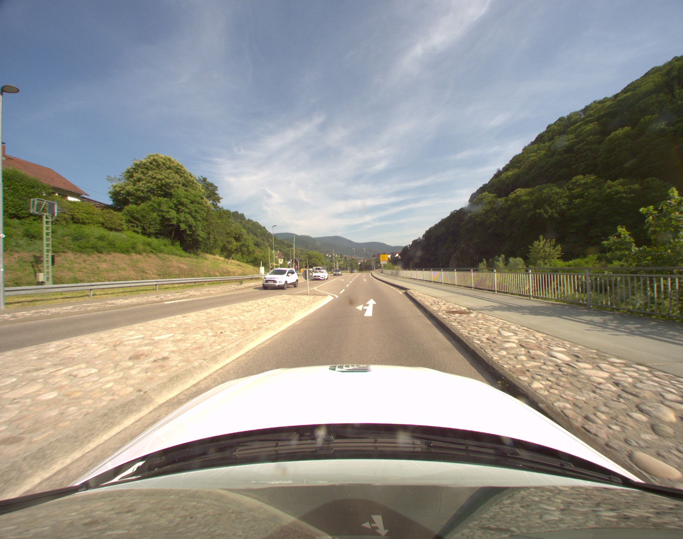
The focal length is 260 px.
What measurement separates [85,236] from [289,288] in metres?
24.2

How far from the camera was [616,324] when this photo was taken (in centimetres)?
560

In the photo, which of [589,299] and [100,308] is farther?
[100,308]

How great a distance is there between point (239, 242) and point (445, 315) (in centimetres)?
5577

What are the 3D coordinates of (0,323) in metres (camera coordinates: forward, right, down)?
(6.94, -9.38, 1.48)

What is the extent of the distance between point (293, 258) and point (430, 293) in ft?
216

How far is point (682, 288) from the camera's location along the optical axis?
6.08 m

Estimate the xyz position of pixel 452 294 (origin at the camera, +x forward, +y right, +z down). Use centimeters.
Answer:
(1159, 479, 121)

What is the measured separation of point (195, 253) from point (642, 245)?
180ft

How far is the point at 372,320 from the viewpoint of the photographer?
7448 mm

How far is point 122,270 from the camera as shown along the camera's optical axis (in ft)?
88.0

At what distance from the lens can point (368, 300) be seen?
39.9 ft

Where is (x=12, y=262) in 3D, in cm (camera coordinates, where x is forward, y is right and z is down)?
(1981, -2590, -44)

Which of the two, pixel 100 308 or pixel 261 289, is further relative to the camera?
pixel 261 289

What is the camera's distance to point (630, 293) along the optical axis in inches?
272

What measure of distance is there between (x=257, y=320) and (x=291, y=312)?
1.50 m

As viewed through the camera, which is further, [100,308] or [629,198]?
[629,198]

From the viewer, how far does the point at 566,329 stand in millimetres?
5447

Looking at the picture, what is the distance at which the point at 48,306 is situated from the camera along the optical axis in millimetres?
9910

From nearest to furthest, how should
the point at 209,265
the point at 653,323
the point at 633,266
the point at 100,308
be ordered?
the point at 653,323 < the point at 633,266 < the point at 100,308 < the point at 209,265

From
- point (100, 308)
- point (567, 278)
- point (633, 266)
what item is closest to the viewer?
point (633, 266)

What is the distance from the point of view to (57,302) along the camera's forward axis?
1122 centimetres

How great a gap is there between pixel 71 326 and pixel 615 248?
14795mm
